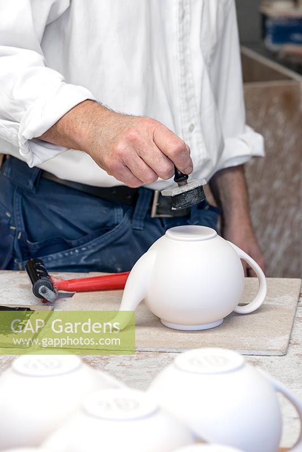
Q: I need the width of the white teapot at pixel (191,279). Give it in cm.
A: roughly 19.2 cm
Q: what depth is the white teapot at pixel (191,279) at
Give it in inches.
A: 54.4 in.
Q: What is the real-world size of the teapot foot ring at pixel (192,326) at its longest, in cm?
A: Around 8.2 cm, longest side.
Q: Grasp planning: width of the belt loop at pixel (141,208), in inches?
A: I'd say 0.9 in.
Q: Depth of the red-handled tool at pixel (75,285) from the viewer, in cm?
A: I'd estimate 160.6 cm.
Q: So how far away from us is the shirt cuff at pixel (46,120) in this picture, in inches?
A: 61.4 in, roughly.
